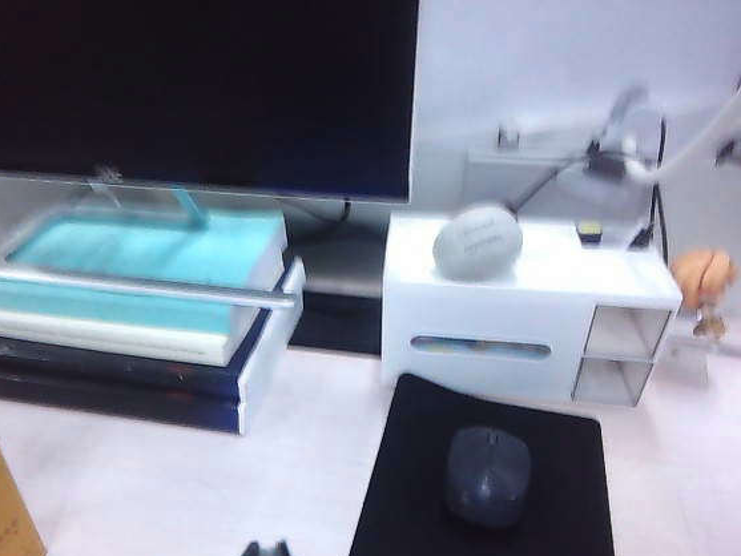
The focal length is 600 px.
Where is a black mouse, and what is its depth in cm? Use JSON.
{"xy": [488, 475], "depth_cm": 44.9}
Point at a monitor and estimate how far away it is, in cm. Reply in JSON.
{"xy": [276, 96], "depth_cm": 46.6}
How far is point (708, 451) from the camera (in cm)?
50.7
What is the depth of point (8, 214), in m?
0.797
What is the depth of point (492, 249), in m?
0.491
